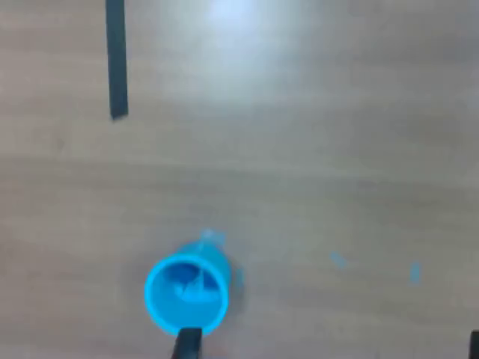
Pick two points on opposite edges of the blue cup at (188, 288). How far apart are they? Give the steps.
Physical size ~ 9.9 cm
Edge pixels: (144, 288), (228, 288)
Size in the image = 228 - 144 = 84 px
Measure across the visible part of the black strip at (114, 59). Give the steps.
Physical size ~ 2.2 cm
Edge pixels: (108, 59), (126, 59)
Size in the image = 126 - 108 = 18 px
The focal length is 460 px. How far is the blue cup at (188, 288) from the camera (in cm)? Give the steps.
Distance = focal length * physical size / size in the image = 460 * 9.9 / 84 = 54.2 cm
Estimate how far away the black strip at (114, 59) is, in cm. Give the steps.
Distance = focal length * physical size / size in the image = 460 * 2.2 / 18 = 56.2 cm
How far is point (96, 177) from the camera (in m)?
0.595
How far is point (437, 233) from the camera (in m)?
0.546
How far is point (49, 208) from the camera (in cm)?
61.4
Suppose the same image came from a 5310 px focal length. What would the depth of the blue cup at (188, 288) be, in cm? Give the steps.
Distance = focal length * physical size / size in the image = 5310 * 9.9 / 84 = 625.8 cm
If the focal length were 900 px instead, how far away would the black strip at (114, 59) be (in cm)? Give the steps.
Distance = focal length * physical size / size in the image = 900 * 2.2 / 18 = 110.0 cm
